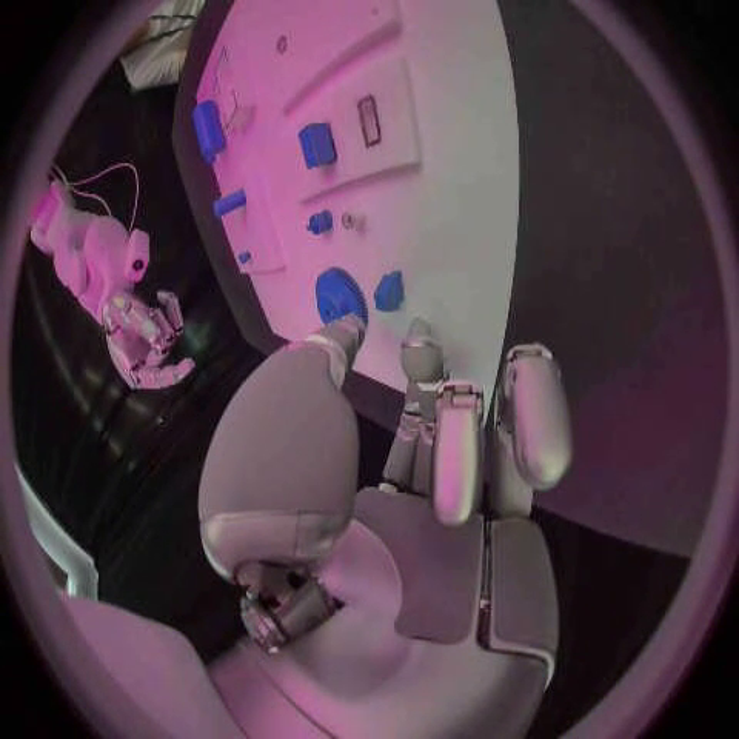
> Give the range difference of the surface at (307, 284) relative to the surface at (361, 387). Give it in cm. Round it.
Around -6 centimeters.
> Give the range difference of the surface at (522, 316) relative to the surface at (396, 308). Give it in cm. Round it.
Around -4 centimeters.
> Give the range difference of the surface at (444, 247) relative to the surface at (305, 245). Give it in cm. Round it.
Around -8 centimeters.
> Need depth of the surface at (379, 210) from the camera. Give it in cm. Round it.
Around 13 centimeters.
